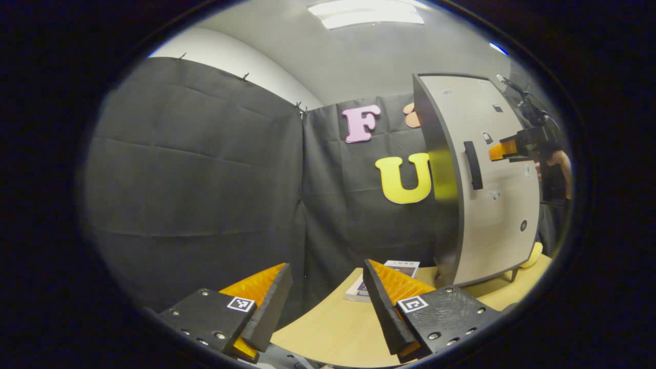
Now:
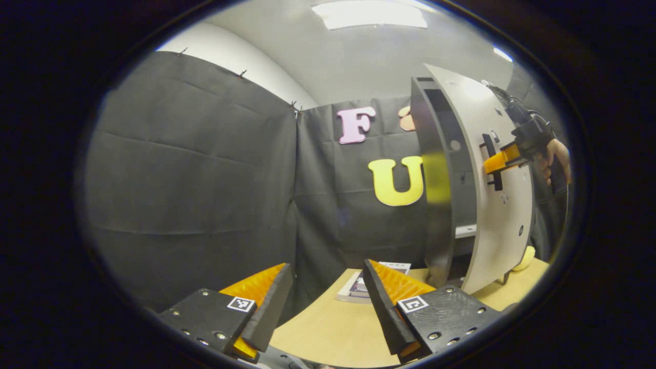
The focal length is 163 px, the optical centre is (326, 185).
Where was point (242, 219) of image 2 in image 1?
[250, 219]
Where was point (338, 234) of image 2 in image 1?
[347, 233]
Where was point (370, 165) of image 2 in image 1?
[377, 163]
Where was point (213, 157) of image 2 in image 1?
[220, 160]
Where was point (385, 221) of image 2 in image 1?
[393, 219]
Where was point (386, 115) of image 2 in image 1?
[391, 112]
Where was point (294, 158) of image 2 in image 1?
[301, 158]
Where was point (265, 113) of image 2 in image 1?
[270, 115]
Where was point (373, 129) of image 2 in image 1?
[378, 127]
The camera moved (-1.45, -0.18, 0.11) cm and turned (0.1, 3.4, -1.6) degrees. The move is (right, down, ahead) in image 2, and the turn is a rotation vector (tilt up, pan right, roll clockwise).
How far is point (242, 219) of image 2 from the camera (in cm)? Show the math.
Same point in image 1: (250, 219)
Lens distortion: too large to triangulate
Depth by eye ~ 72.9 cm
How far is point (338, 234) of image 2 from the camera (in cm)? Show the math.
Same point in image 1: (347, 233)
Lens distortion: too large to triangulate
Depth by eye ~ 103.9 cm
